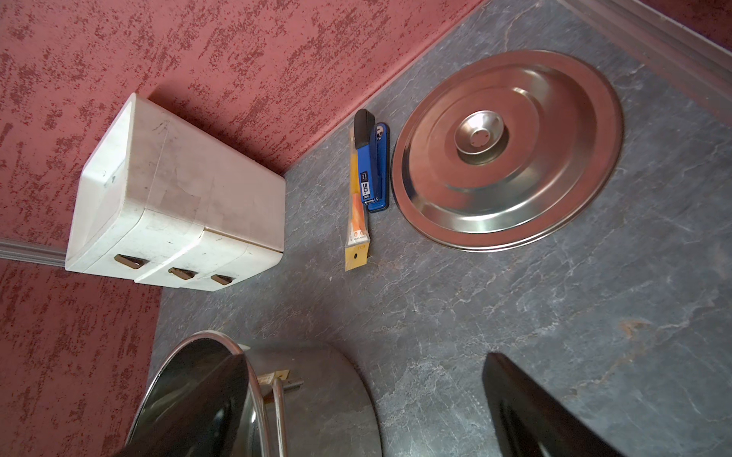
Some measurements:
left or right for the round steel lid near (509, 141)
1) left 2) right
2
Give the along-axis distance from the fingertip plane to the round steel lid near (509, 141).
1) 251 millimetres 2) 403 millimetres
1
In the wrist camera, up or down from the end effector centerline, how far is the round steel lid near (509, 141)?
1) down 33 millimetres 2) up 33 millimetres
2
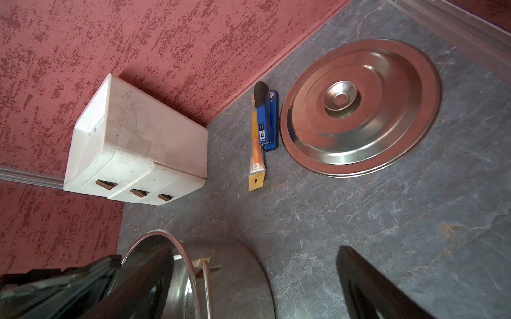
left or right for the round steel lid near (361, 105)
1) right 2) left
1
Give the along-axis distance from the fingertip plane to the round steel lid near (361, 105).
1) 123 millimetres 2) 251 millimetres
2
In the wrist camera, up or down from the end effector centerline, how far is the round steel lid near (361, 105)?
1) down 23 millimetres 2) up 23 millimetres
2
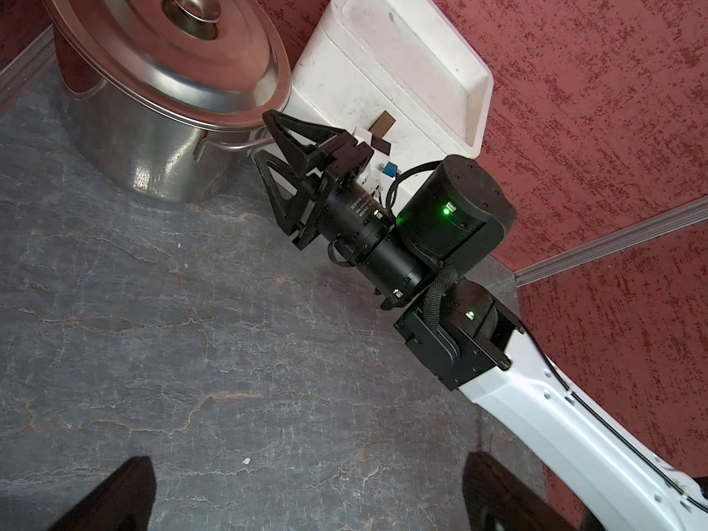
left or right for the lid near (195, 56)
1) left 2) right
1
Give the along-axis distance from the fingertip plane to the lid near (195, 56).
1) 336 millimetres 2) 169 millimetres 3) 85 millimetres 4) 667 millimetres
1
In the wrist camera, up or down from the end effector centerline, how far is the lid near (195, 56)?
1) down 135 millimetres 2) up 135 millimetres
2
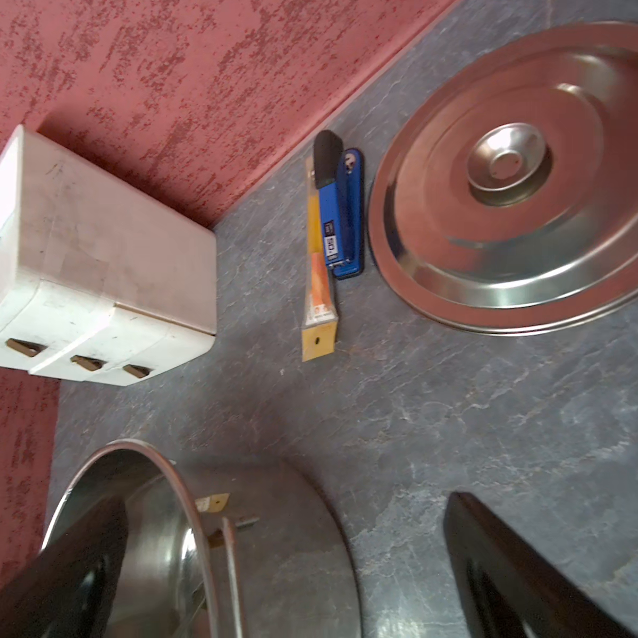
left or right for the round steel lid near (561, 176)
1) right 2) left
1
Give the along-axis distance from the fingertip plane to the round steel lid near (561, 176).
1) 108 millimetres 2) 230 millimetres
2
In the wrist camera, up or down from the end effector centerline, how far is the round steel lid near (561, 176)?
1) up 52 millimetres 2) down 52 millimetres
1
